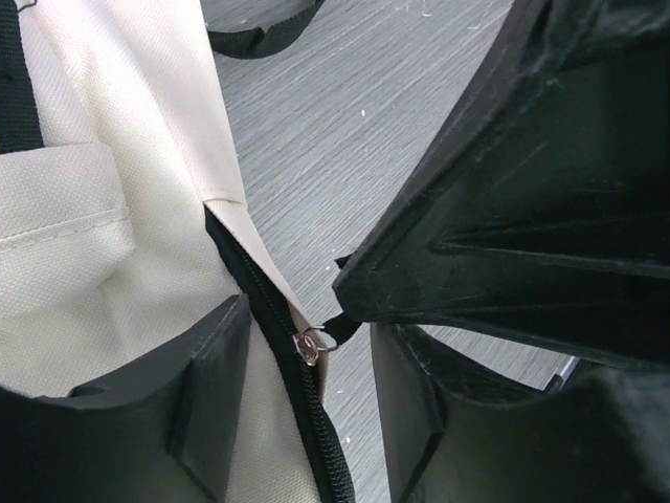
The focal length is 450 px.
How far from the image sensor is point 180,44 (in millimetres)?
162

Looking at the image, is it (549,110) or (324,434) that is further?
(324,434)

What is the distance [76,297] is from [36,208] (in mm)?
29

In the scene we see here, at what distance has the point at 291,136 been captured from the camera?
0.872ft

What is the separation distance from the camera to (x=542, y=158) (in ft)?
0.227

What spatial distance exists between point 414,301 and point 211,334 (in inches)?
1.90

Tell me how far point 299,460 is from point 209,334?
0.167 feet

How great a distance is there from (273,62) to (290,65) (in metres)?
0.011

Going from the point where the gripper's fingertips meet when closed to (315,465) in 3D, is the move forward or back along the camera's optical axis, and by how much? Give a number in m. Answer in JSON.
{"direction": "back", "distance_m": 0.020}

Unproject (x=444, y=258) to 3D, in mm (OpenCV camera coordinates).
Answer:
(21, 1, 90)

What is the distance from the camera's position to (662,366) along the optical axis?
8.0cm

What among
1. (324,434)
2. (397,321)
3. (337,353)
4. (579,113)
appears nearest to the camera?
(579,113)

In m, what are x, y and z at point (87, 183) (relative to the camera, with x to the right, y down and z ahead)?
(-0.062, -0.017, 0.110)

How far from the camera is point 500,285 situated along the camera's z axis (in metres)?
0.092

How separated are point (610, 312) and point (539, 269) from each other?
0.053 feet

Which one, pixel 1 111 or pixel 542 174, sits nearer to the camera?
pixel 542 174

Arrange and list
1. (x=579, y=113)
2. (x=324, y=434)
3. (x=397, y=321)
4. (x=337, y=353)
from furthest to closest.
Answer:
(x=337, y=353) → (x=324, y=434) → (x=397, y=321) → (x=579, y=113)

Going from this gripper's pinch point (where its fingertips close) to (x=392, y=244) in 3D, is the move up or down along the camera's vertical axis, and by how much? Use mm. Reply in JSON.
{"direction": "up", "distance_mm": 20}

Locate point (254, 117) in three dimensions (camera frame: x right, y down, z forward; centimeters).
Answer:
(-4.5, -7.5, 25.3)

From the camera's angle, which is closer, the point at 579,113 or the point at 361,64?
the point at 579,113

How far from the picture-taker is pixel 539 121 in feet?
0.211

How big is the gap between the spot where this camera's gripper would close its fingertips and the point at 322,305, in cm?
13.0

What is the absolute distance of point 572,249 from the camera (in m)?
0.078

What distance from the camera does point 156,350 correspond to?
9.7 cm

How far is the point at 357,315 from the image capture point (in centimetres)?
11.1

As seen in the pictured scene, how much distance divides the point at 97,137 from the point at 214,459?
0.325 feet

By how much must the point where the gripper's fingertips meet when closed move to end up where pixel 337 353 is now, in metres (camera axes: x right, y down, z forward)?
(0.011, 0.045, 0.135)
